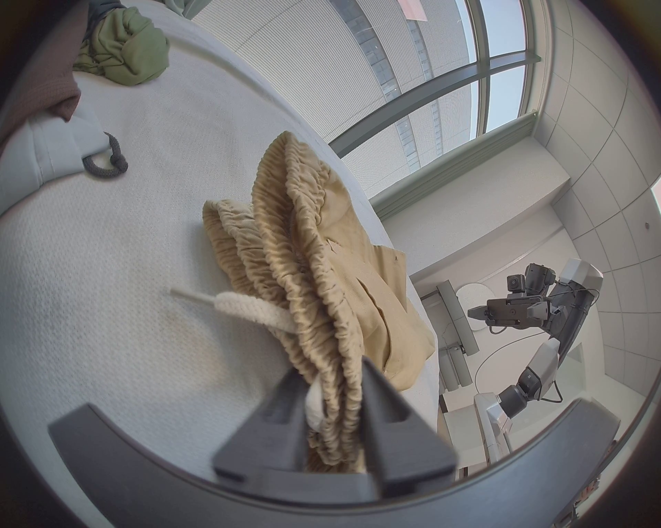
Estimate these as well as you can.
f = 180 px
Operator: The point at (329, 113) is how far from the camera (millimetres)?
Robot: 1034 mm.
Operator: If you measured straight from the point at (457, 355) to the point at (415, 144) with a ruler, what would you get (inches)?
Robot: 94.7 in.
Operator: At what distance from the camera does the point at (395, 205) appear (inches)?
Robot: 75.7 in.
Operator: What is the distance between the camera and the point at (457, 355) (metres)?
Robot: 1.751 m.
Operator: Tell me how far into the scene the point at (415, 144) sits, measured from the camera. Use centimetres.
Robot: 137.4 cm.
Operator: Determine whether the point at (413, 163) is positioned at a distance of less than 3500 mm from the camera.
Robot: Yes.
